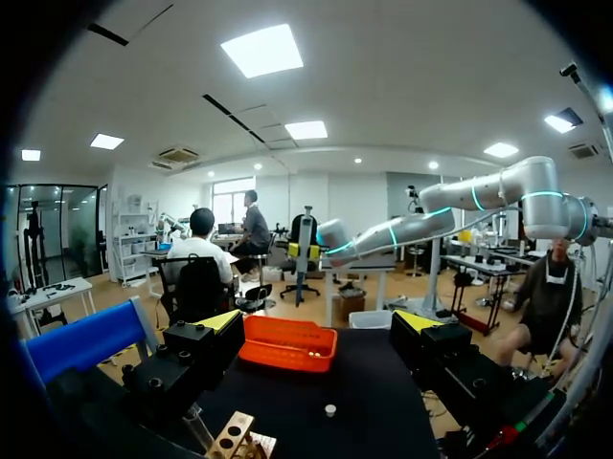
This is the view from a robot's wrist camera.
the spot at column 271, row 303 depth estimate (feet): 8.9
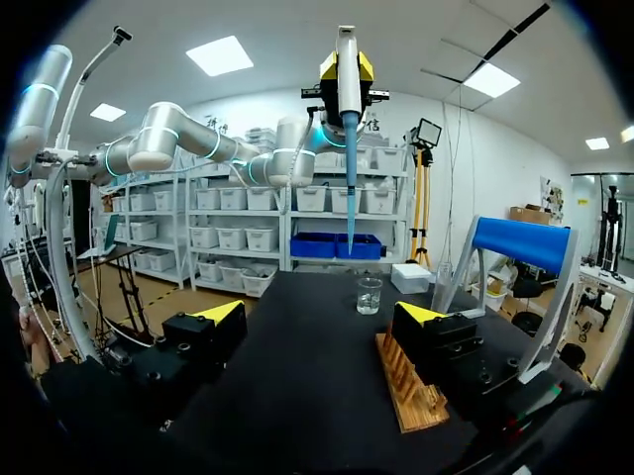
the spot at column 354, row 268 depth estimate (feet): 7.6
